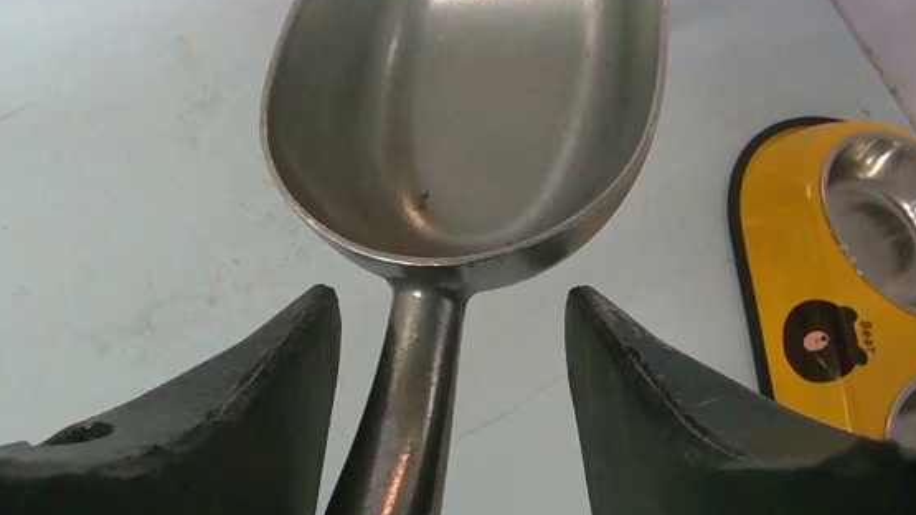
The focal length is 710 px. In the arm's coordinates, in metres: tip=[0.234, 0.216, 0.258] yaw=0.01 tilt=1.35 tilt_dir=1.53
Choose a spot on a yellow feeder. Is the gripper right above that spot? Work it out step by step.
Yellow feeder: at (897, 352)
Where the gripper would land: (449, 302)
Gap right in the picture ≈ 0.329 m
Gap up in the picture ≈ 0.067 m, after correcting for the viewing angle (in raw pixels, the point is below the landing spot)
Picture right, in the arm's axes = (cos(yaw), sin(yaw)) = (cos(0.01), sin(0.01)) = (1.000, 0.010)
Picture up, in the arm's axes = (-sin(yaw), cos(yaw)) = (-0.010, 1.000)
Move = gap right * picture right + gap up * picture up = 0.329 * (1.000, 0.010) + 0.067 * (-0.010, 1.000) = (0.328, 0.070) m
New position = tip + move = (0.234, 0.216) + (0.328, 0.070) = (0.562, 0.286) m
Length of the move = sqrt(0.328^2 + 0.070^2) = 0.335 m
Lined up (within 0.02 m)? 0.335 >= 0.02, so no
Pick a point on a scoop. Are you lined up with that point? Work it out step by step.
Scoop: at (464, 93)
Where the gripper would land: (449, 302)
Gap right in the picture ≈ 0.004 m
Gap up in the picture ≈ 0.053 m
Picture right, in the arm's axes = (cos(yaw), sin(yaw)) = (cos(0.01), sin(0.01)) = (1.000, 0.010)
Picture up, in the arm's axes = (-sin(yaw), cos(yaw)) = (-0.010, 1.000)
Move = gap right * picture right + gap up * picture up = 0.004 * (1.000, 0.010) + 0.053 * (-0.010, 1.000) = (0.003, 0.053) m
New position = tip + move = (0.234, 0.216) + (0.003, 0.053) = (0.237, 0.269) m
Length of the move = sqrt(0.003^2 + 0.053^2) = 0.053 m
Lined up (within 0.02 m)? 0.053 >= 0.02, so no
